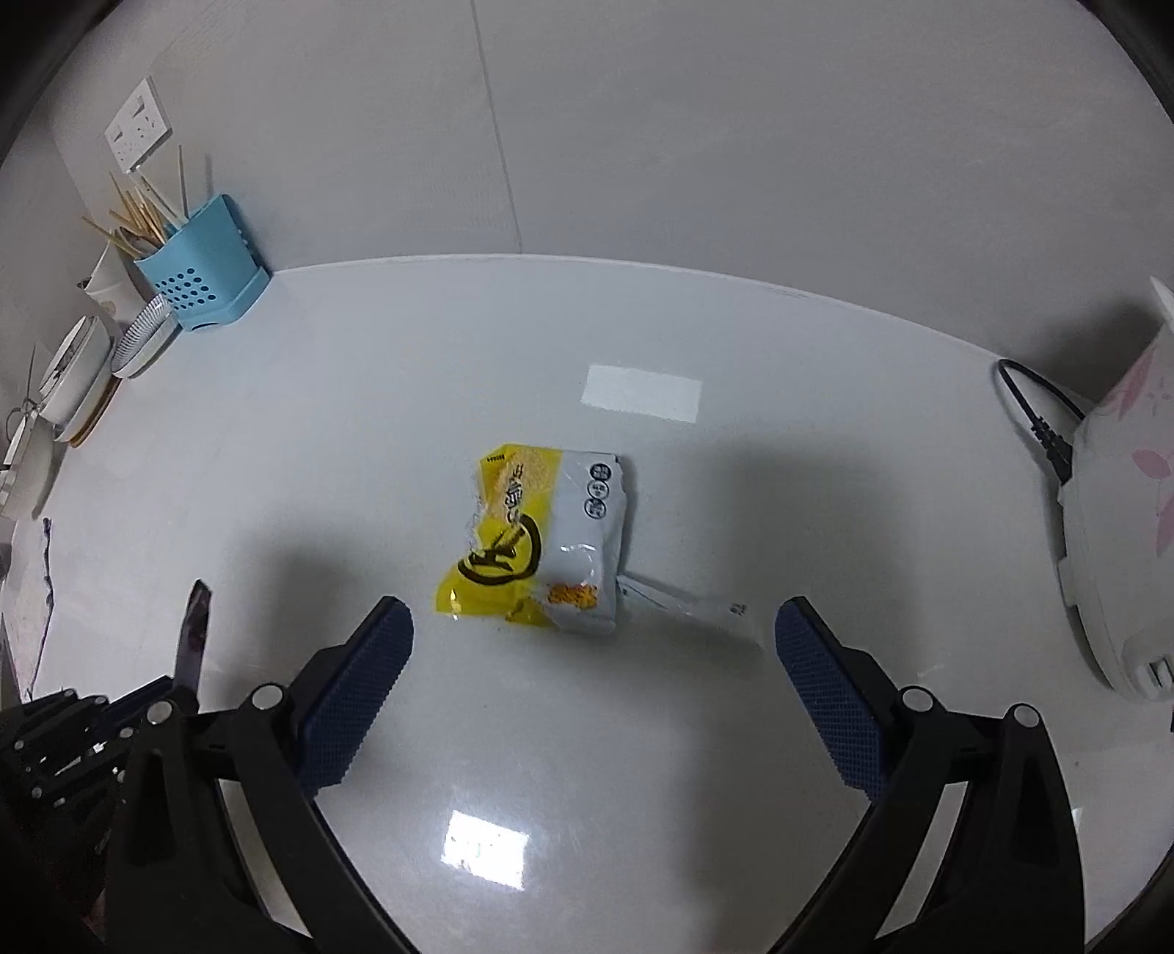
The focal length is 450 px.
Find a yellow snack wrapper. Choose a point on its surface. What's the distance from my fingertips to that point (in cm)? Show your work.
Where the fingertips would meet: pixel (601, 602), depth ~ 12.9 cm
Yellow snack wrapper: pixel (544, 555), depth ~ 18.9 cm
Forward = object depth - fingertip depth = 18.9 - 12.9 = 6.0 cm
Right of the fingertips ~ -2.4 cm
Down from the fingertips ~ -0.4 cm
Distance = sqrt(forward**2 + right**2 + down**2) = sqrt(6.0**2 + (-2.4)**2 + (-0.4)**2) = 6.5 cm
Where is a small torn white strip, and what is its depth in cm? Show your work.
Pixel: (613, 389)
Opposite edges: (586, 383), (699, 401)
Span in pixels = sqrt((699 - 586)**2 + (401 - 383)**2) = 114 px
True span ~ 6.6 cm
Distance = focal length * true span / span in pixels = 450 * 6.6 / 114 = 26.1 cm
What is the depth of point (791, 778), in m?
0.155
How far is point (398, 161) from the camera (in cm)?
25.9
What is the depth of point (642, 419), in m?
0.248
